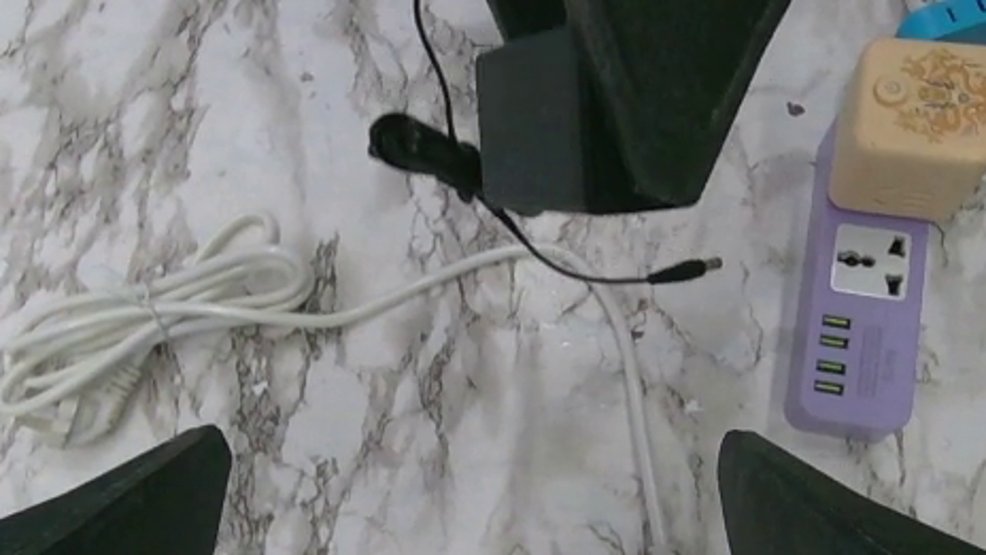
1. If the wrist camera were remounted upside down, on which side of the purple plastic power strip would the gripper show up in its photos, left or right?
right
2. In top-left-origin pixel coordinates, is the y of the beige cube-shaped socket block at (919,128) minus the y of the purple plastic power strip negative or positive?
negative
